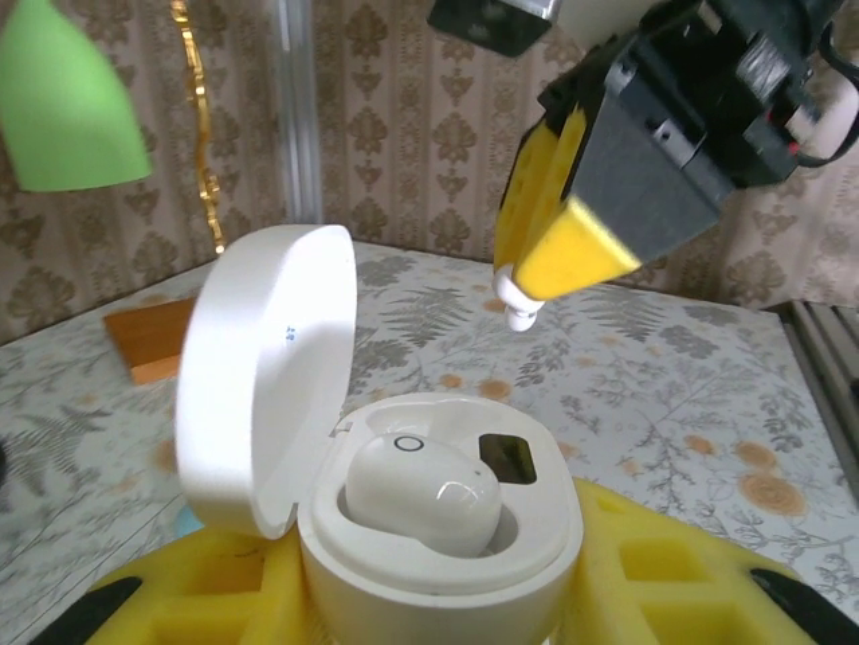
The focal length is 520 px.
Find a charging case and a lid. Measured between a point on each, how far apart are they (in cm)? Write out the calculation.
Charging case: pixel (266, 449), depth ≈ 7.1 cm
Lid: pixel (299, 323), depth ≈ 8.9 cm
Offset in the image plane ≈ 1.7 cm
Depth offset = 8.9 − 7.1 = 1.8 cm
Distance = √(offset in the image plane² + depth offset²) = √(1.7² + 1.8²) = 2.5 cm
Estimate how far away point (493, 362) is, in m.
0.495
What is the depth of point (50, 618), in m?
0.254
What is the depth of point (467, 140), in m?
0.743
